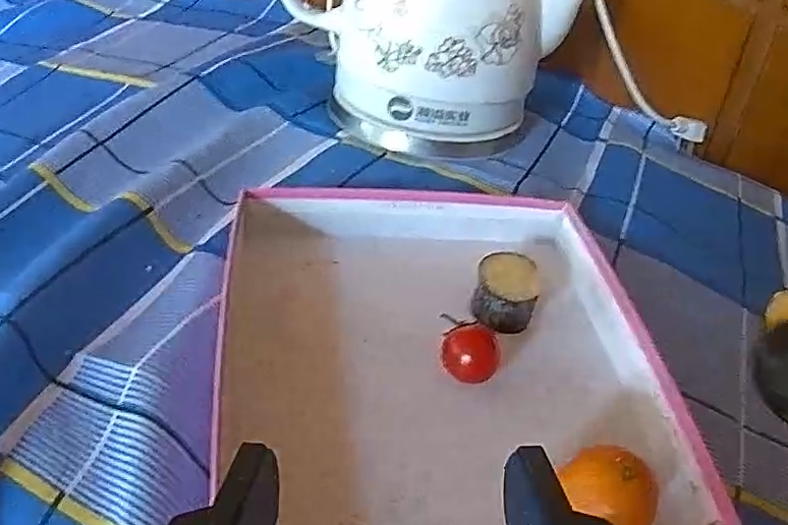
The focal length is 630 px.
the on-screen vertical direction for getting the red tomato @ 470,353 to the white kettle @ 440,24 is up
Measured along the camera's axes, the move that sends the red tomato @ 470,353 to where the orange @ 613,492 is comes to 4.3 cm to the right, 4.4 cm down and 6.4 cm back.
Compared with the white kettle @ 440,24, the orange @ 613,492 sits to the right in the photo.
Against the white kettle @ 440,24, in depth from the camera, the orange @ 613,492 is closer.
